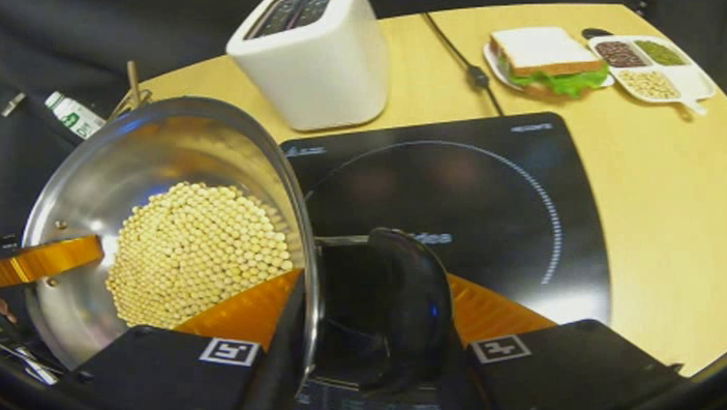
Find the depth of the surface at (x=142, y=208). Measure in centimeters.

Approximately 21.8 cm.

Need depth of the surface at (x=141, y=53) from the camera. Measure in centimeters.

Its depth is about 57.1 cm.

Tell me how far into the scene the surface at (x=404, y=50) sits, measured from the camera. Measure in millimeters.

Close to 361 mm.

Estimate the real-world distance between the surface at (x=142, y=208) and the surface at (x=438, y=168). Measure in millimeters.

Looks like 250 mm.

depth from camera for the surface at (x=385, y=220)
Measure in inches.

8.7 in.

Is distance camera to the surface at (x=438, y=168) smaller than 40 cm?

yep

